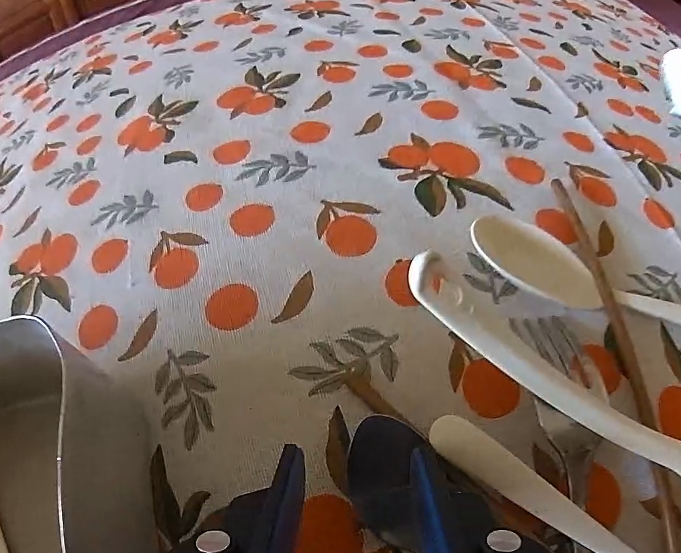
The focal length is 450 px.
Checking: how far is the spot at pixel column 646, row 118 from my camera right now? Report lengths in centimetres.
24.4 cm
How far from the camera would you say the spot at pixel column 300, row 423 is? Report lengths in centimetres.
14.1 cm
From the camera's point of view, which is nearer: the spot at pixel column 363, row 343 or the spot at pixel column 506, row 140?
the spot at pixel column 363, row 343
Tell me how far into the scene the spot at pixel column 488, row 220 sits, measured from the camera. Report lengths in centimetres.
15.9 cm
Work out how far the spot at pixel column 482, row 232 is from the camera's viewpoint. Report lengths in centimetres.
15.5 cm
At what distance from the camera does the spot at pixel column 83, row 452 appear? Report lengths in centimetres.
9.4 cm
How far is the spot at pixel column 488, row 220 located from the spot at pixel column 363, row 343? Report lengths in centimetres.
6.6 cm
